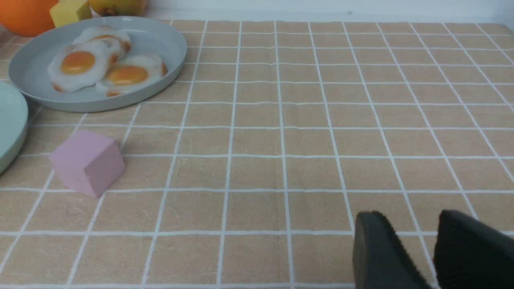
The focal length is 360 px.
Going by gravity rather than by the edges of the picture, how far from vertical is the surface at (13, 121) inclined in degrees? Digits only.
72

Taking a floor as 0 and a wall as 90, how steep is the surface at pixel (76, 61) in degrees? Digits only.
13

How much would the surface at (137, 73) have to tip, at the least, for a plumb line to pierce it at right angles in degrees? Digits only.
6

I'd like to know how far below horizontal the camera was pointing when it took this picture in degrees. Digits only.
42

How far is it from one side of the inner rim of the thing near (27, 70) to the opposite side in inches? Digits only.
7

